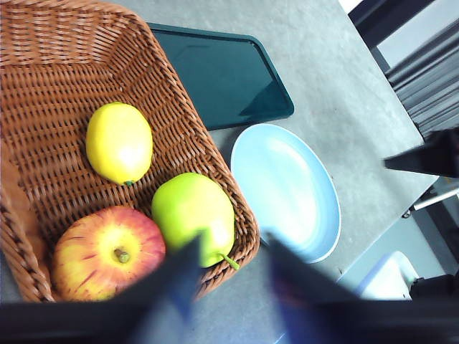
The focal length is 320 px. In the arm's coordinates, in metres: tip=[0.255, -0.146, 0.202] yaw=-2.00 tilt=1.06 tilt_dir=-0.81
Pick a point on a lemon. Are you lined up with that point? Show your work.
Lemon: pixel (120, 142)
Going straight down, the gripper lands at: (105, 314)
Gap right in the image ≈ -0.031 m, after correcting for the viewing angle (in raw pixels, the point is right of the landing spot)
Gap up in the image ≈ 0.123 m
Image right, in the arm's axes = (cos(yaw), sin(yaw)) = (cos(-2.00), sin(-2.00)) = (-0.416, -0.909)
Image up, in the arm's axes = (-sin(yaw), cos(yaw)) = (0.909, -0.416)
Move = gap right · image right + gap up · image up = -0.031 · (-0.416, -0.909) + 0.123 · (0.909, -0.416) = (0.125, -0.023) m
Target = tip + move = (0.255, -0.146) + (0.125, -0.023) = (0.380, -0.169) m
Length of the move = √(0.125² + (-0.023)²) = 0.127 m
Lined up (within 0.02 m)? 0.127 ≥ 0.02, so no
